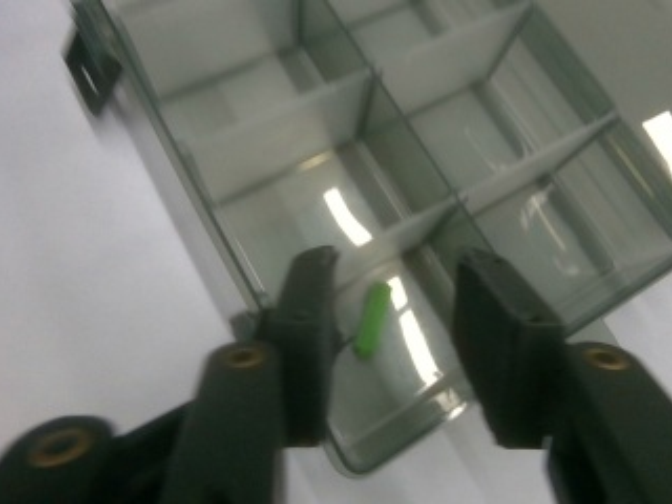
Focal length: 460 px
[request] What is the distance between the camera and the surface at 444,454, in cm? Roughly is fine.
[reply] 15 cm.
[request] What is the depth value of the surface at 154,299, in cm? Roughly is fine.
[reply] 16 cm.
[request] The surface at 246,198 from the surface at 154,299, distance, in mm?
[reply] 47 mm.
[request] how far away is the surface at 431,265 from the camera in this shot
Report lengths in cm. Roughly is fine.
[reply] 16 cm.
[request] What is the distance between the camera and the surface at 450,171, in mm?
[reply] 177 mm.
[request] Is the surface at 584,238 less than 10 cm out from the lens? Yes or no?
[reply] No.
